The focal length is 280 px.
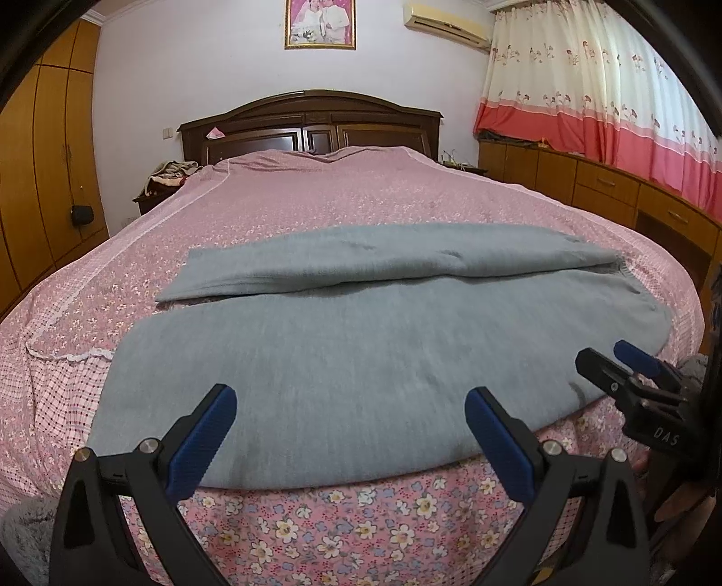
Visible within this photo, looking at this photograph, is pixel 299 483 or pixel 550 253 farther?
pixel 550 253

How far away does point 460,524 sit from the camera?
92mm

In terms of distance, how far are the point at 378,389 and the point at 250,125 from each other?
2459 millimetres

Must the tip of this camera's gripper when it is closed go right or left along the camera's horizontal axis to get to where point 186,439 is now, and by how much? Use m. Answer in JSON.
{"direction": "left", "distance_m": 0.050}

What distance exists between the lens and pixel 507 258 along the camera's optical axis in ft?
0.881

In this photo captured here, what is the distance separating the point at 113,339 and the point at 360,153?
1948mm

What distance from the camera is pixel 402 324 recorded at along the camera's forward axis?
203mm

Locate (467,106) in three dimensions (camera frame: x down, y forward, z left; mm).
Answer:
(-2018, 2016, -1174)

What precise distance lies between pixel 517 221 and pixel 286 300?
0.501 m

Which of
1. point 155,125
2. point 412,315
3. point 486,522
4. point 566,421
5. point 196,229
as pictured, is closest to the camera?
point 486,522

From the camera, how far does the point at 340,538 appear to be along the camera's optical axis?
0.091 meters

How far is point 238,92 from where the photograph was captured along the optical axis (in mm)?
1682

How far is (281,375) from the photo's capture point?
165 mm

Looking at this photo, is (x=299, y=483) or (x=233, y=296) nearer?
(x=299, y=483)

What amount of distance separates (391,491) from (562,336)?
7.48 inches

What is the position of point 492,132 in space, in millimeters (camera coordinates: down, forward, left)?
(-1718, 2014, -1381)

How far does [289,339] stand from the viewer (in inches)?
7.58

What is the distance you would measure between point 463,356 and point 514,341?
50 millimetres

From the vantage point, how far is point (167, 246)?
39.8 centimetres

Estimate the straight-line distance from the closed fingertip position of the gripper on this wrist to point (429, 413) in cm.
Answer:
5.1

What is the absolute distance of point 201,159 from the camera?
1870 mm

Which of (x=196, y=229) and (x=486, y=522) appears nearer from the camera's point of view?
(x=486, y=522)

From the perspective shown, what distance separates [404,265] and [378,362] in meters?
0.116

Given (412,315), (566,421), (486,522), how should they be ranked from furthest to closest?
1. (412,315)
2. (566,421)
3. (486,522)

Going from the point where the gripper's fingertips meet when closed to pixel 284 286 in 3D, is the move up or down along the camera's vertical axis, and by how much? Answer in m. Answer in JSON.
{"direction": "up", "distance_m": 0.055}

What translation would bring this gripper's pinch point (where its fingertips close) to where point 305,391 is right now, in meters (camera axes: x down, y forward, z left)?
(0.013, 0.024, 0.025)

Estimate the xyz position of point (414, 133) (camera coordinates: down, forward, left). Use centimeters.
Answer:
(-157.8, 206.8, -57.7)
